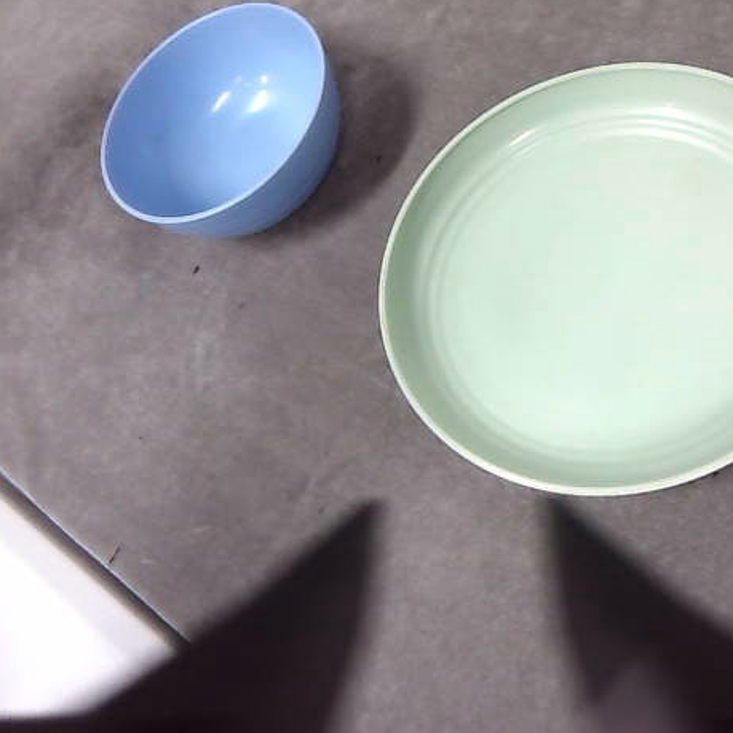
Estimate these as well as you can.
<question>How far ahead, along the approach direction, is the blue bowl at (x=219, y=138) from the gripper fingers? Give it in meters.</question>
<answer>0.337 meters.</answer>
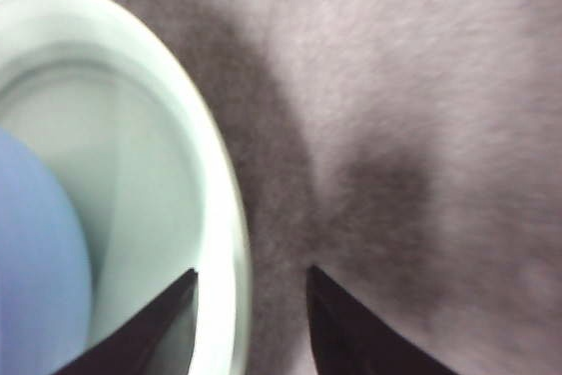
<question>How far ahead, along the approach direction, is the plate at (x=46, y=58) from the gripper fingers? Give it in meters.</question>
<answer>0.068 meters.</answer>
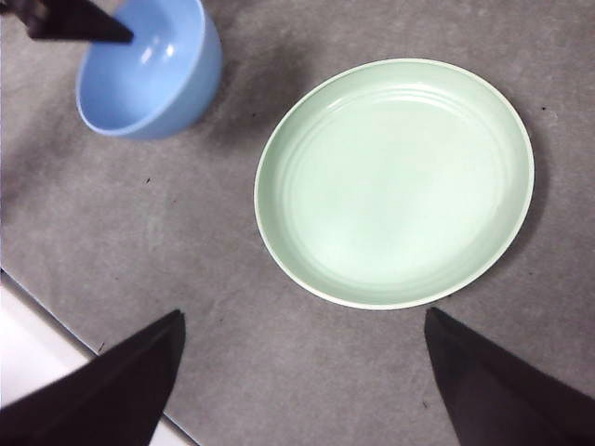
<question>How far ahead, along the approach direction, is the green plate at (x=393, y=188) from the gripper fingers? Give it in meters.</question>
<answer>0.204 meters.</answer>
